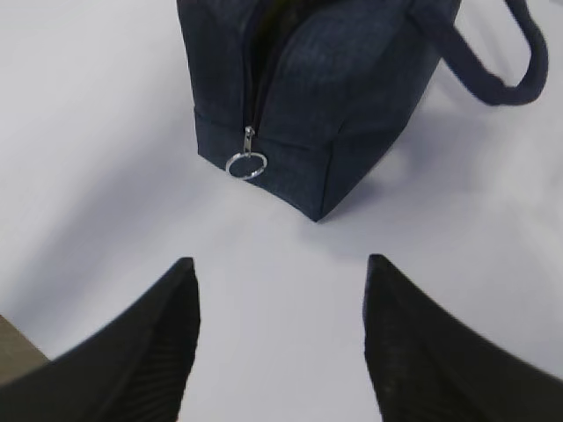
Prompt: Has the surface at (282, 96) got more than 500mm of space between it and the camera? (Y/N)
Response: N

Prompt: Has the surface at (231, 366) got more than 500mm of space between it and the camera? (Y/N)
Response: N

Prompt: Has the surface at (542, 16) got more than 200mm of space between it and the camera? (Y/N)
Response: Y

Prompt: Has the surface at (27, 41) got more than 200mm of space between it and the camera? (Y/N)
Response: Y

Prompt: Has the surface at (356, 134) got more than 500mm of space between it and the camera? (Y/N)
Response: N

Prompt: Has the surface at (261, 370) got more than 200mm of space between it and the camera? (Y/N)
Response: Y

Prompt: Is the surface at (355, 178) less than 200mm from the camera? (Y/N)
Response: N

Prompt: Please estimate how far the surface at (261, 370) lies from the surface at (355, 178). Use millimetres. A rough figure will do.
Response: 154mm

